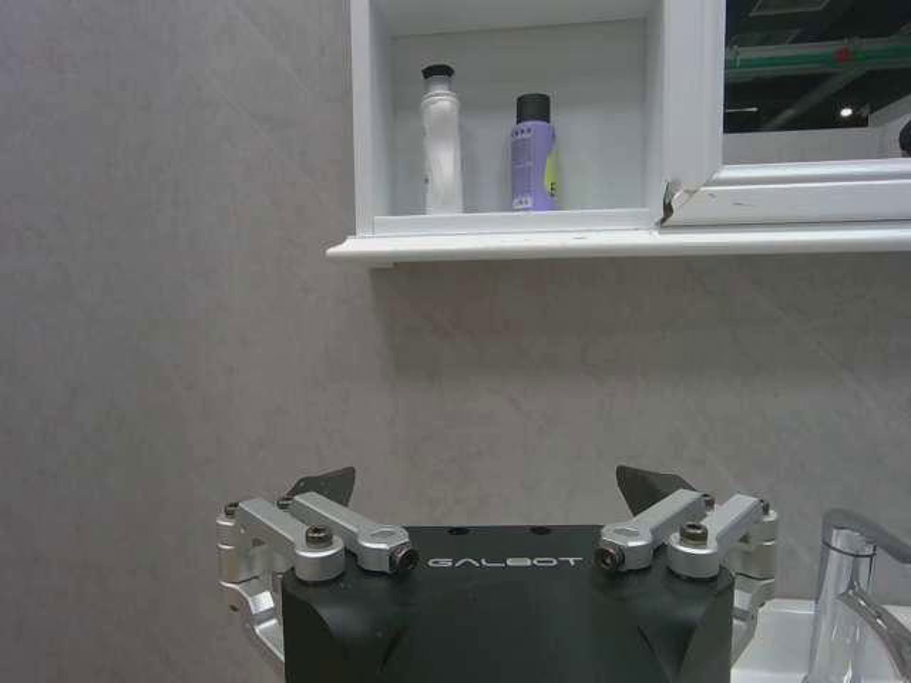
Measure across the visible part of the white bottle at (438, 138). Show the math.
Physical size ≈ 3.6 cm
Opposite edges: (423, 139), (460, 138)
Apparent size = √((460 - 423)² + (139 - 138)²) = 37 px
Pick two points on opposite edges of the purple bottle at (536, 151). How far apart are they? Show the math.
Physical size ≈ 4.2 cm
Opposite edges: (509, 152), (552, 151)
Apparent size = √((552 - 509)² + (152 - 151)²) = 43 px
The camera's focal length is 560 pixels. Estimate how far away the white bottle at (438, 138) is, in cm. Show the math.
Depth = focal length · physical size / apparent size = 560 · 3.6 / 37 = 54.5 cm
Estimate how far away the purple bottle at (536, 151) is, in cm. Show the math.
Depth = focal length · physical size / apparent size = 560 · 4.2 / 43 = 54.7 cm
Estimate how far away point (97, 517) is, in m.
0.72
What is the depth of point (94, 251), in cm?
68.5
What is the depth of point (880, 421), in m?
0.58
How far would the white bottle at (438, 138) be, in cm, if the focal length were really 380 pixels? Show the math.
Depth = focal length · physical size / apparent size = 380 · 3.6 / 37 = 37.0 cm
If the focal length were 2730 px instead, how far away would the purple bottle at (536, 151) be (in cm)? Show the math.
Depth = focal length · physical size / apparent size = 2730 · 4.2 / 43 = 266.7 cm
